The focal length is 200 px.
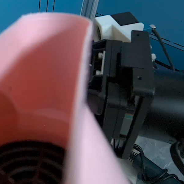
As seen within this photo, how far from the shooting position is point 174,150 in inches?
7.79

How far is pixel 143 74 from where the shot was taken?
0.525 feet

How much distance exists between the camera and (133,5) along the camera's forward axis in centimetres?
75.4

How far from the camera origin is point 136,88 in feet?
0.503

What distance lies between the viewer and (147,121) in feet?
0.609

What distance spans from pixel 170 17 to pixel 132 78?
2.107 feet

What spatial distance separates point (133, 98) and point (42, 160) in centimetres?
7.6

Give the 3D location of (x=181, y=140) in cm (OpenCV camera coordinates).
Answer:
(6.4, 3.2, 19.2)

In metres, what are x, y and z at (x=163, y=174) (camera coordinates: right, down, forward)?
(0.130, 0.149, 0.503)

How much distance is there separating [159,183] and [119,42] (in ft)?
1.265

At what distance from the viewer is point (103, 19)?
257mm

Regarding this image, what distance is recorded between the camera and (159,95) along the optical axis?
0.181m

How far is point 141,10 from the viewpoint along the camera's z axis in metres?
0.750
